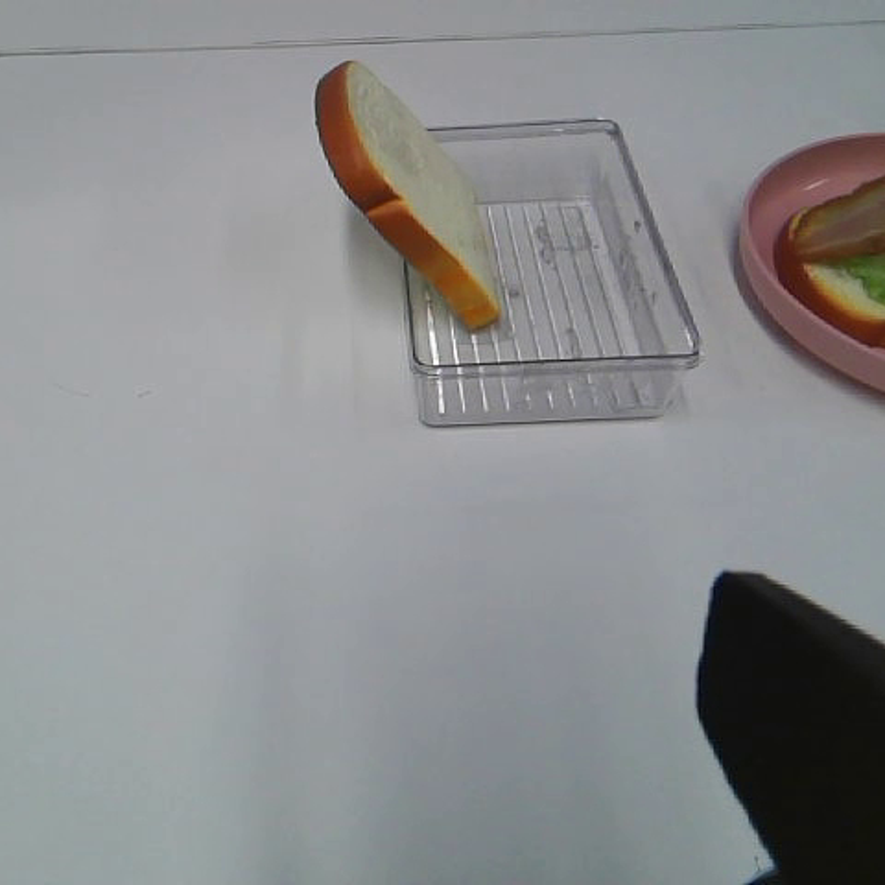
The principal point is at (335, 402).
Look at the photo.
Along the camera's axes (x right, y down, z forward), how many mm is the crust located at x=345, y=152 from the gripper's fingertips in x, in y, and in z? Make each value positive if it lies on that axis's positive side of the fingertips.
(4, -148, 301)

I need the 3D location of the bread slice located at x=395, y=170 in the camera's coordinate frame (x right, y down, z forward). What is it in mm?
(29, -112, 440)

